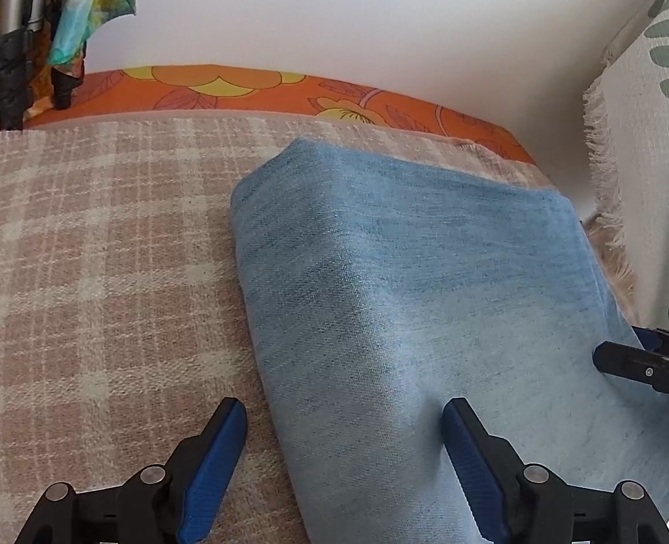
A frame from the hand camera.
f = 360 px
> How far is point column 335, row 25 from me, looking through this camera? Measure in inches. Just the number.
9.2
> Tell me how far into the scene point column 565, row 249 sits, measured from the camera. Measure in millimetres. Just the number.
184
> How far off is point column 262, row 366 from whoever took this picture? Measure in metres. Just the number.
0.113
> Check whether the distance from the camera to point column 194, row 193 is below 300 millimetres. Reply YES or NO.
YES.
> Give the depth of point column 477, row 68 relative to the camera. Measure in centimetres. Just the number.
30.9
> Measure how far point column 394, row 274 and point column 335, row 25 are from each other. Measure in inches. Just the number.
8.9
